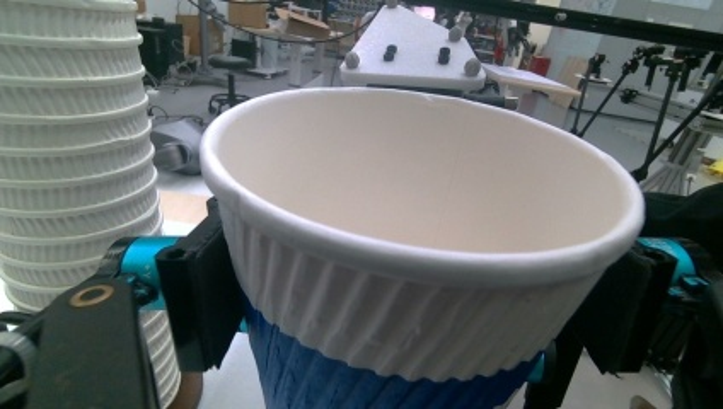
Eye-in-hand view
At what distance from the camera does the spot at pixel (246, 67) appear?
Approximately 2.838 m
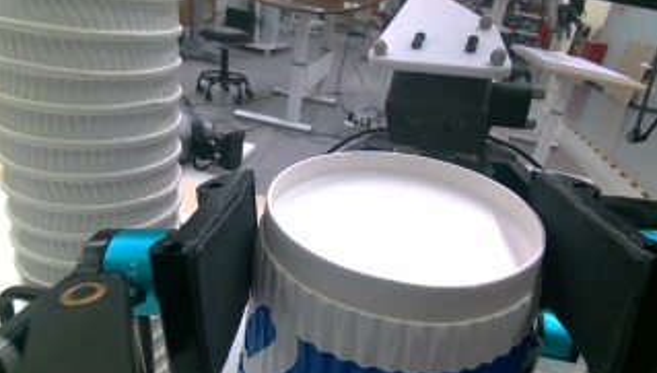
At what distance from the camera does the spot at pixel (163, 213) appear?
Approximately 0.225 m
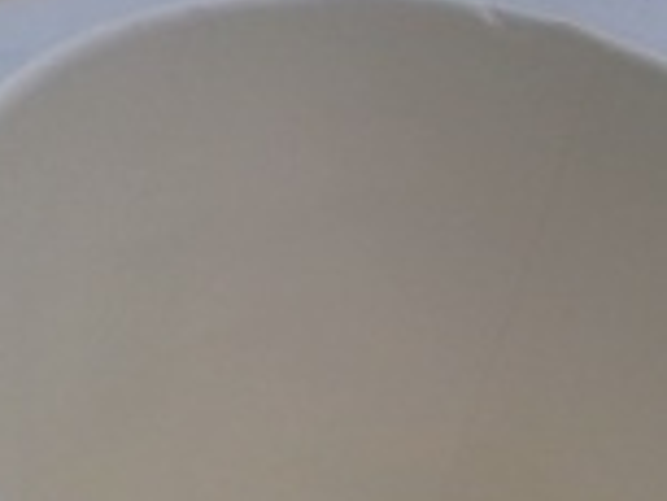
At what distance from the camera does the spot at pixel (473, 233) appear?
Approximately 0.098 m
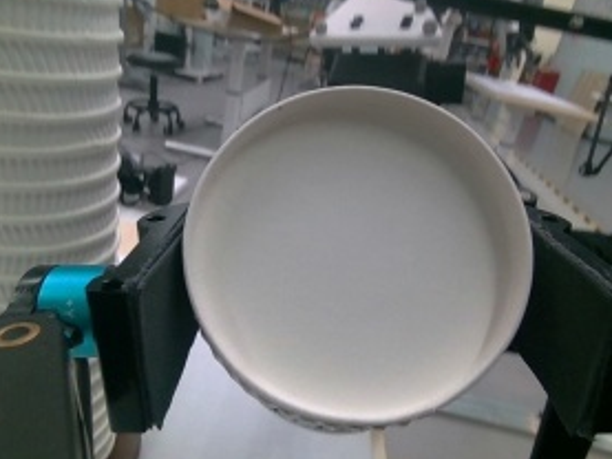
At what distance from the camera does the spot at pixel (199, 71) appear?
Approximately 4.322 m
